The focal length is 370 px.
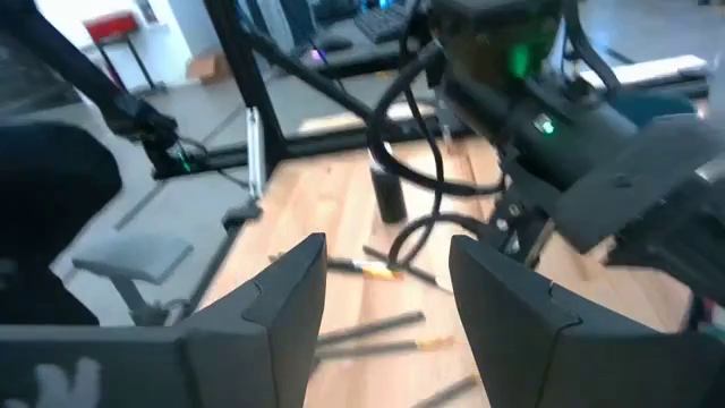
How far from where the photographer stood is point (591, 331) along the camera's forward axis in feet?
0.187

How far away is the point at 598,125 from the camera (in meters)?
0.183

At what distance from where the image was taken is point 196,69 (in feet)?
15.646

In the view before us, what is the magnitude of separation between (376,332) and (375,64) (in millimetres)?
795

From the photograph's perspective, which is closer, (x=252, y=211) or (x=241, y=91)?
(x=252, y=211)

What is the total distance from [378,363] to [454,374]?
6.4 cm

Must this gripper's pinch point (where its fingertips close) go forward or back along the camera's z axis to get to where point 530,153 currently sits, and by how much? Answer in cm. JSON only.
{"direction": "forward", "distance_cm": 8.9}

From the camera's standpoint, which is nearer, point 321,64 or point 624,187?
point 624,187

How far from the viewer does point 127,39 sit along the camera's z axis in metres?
4.521

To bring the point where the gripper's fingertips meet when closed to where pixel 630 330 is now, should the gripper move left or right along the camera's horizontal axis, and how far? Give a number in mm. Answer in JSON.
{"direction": "right", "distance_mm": 32}

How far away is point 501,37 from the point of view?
0.164 m

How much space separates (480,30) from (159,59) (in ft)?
18.506

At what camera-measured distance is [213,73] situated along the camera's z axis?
4.732 m

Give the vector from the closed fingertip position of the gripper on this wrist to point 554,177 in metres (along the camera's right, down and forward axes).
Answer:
(0.091, -0.034, 0.082)

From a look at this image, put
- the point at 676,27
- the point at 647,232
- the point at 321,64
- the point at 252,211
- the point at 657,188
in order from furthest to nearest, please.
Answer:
the point at 676,27 > the point at 321,64 > the point at 252,211 > the point at 647,232 > the point at 657,188

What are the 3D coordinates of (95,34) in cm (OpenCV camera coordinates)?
(-312.7, -203.5, 431.4)

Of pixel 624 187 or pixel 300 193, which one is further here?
pixel 300 193

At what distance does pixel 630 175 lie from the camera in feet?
0.408

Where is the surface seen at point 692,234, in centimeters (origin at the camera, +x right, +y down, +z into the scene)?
(14.1, 1.2, 15.4)

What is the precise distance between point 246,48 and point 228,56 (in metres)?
0.033

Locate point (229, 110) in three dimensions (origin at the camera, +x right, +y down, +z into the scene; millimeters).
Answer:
(-1355, -997, 3820)

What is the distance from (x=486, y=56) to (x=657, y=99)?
26.2cm

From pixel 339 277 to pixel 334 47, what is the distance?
829 millimetres

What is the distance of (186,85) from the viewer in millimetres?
5115

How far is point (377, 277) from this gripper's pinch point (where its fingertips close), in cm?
29.4

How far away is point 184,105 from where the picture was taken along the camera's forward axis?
172.60 inches

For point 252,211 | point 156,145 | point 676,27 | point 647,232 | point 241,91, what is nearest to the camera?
point 647,232
